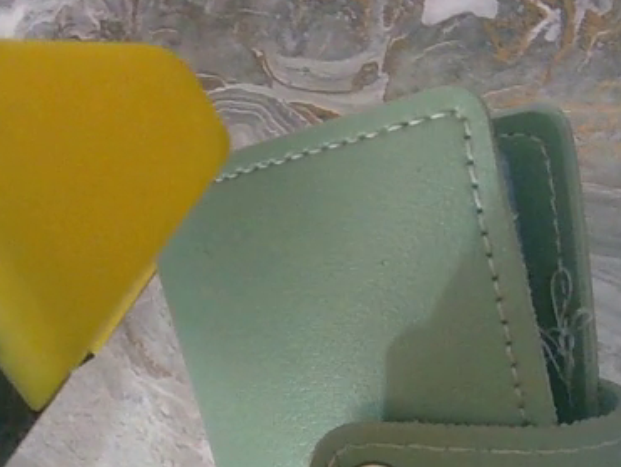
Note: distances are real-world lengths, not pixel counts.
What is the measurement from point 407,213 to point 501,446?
33 millimetres

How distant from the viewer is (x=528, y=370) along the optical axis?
0.280ft

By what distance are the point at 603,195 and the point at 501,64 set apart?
4.3cm

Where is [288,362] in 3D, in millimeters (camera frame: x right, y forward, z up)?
(-3, 98, -20)

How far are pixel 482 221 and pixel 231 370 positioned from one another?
0.147ft

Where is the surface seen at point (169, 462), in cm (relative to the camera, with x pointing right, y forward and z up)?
(-5.4, 24.3, -8.8)

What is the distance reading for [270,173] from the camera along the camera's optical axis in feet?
0.31

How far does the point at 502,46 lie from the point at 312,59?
0.06 metres

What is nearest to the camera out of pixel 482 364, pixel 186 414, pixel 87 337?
pixel 87 337

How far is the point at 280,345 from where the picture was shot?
0.322 ft

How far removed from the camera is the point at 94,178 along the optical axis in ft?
0.21

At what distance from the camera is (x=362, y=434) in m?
0.09

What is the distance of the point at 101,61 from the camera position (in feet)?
0.23

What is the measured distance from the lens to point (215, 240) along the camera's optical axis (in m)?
0.10

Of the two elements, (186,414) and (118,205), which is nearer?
(118,205)

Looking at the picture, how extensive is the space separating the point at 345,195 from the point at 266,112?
132 millimetres

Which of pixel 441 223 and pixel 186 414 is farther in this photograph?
pixel 186 414

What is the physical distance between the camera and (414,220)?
8.9cm

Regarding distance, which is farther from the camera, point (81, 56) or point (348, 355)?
point (348, 355)

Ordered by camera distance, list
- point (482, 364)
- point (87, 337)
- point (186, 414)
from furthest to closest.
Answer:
point (186, 414) > point (482, 364) > point (87, 337)

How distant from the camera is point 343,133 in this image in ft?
0.30

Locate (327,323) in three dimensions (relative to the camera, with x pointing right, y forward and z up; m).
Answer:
(0.002, 0.095, -0.013)

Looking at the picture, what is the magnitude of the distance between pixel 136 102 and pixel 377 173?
3.4 cm
